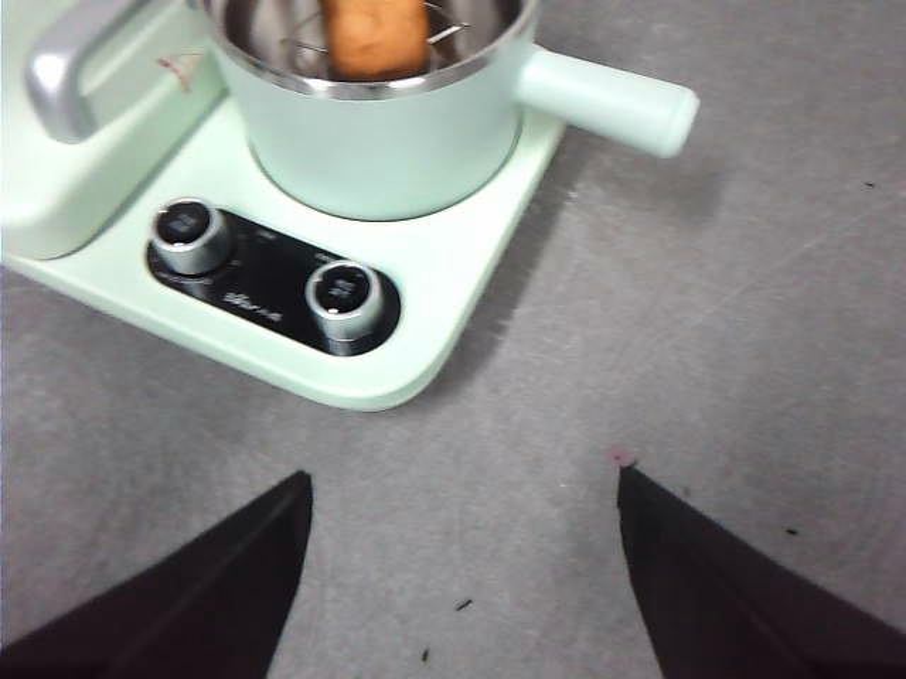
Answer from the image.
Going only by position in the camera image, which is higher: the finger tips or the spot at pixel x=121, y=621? the finger tips
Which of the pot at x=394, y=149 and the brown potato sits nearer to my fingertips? pot
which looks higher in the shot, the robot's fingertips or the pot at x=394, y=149 the pot at x=394, y=149
